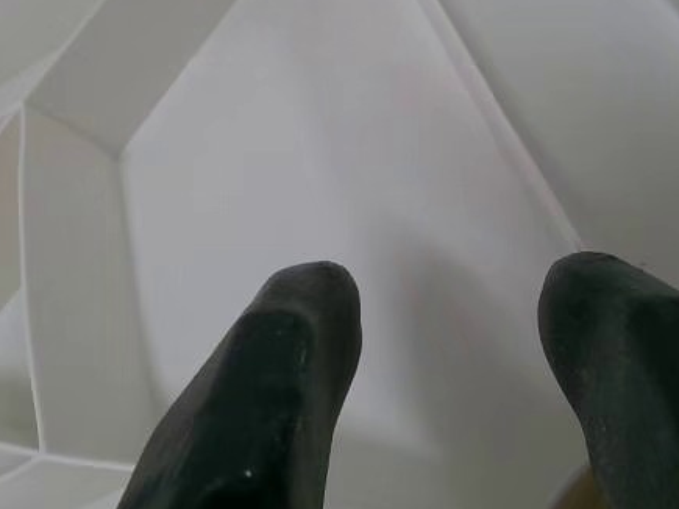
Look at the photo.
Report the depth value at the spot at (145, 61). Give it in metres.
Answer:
about 0.237 metres
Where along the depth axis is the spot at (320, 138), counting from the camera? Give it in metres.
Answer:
about 0.197 metres
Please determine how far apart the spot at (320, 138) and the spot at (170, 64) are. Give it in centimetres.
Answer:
about 7.9 centimetres
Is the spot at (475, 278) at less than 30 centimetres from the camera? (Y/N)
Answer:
Y
